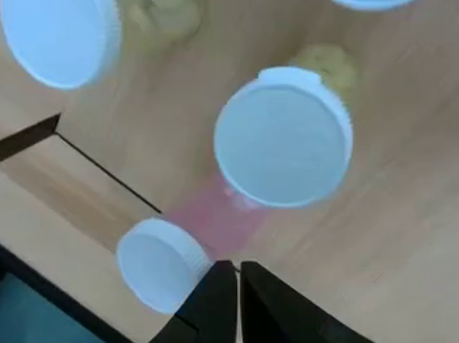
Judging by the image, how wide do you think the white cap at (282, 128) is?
0.026 meters
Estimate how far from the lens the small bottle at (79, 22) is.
0.085 meters
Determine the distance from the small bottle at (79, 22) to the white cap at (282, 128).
0.046 meters
